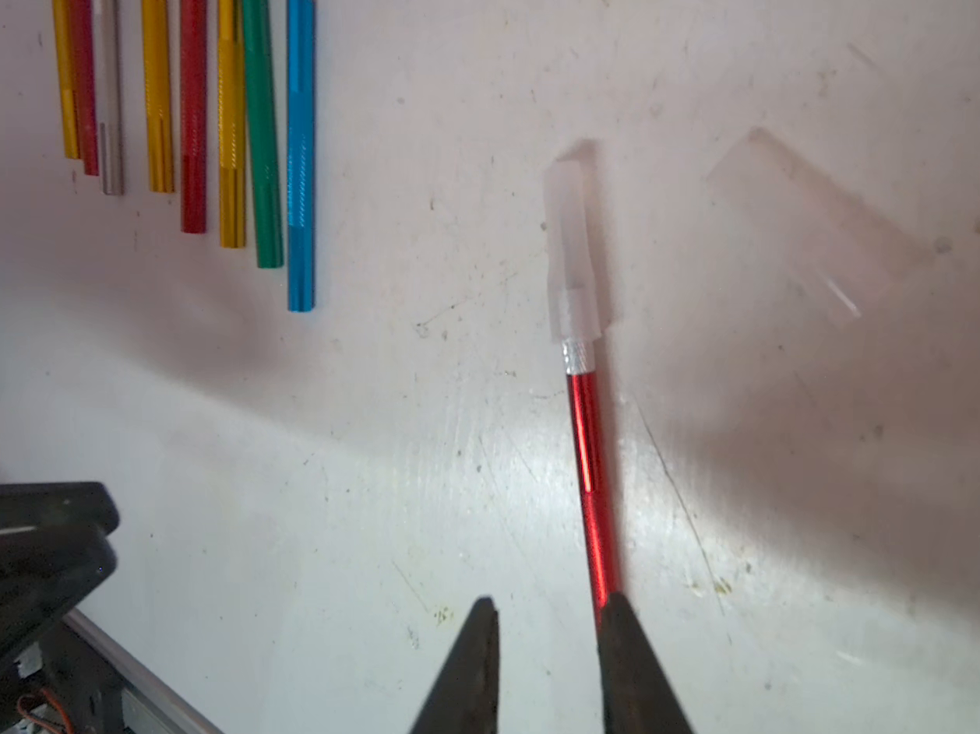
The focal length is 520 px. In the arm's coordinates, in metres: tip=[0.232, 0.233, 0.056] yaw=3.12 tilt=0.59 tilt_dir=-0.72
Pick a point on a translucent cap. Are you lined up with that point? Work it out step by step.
Translucent cap: at (571, 270)
Going straight down, the gripper lands at: (640, 517)
Error right in the picture ≈ -0.018 m
Error up in the picture ≈ 0.060 m
Picture right, in the arm's axes = (cos(yaw), sin(yaw)) = (cos(3.12), sin(3.12)) = (-1.000, 0.022)
Picture up, in the arm's axes = (-sin(yaw), cos(yaw)) = (-0.022, -1.000)
Move = error right × picture right + error up × picture up = -0.018 × (-1.000, 0.022) + 0.060 × (-0.022, -1.000) = (0.017, -0.060) m
Target = tip + move = (0.232, 0.233) + (0.017, -0.060) = (0.249, 0.173) m
Length of the move = √(0.017² + (-0.060)²) = 0.062 m
Lined up (within 0.02 m)? 0.062 ≥ 0.02, so no
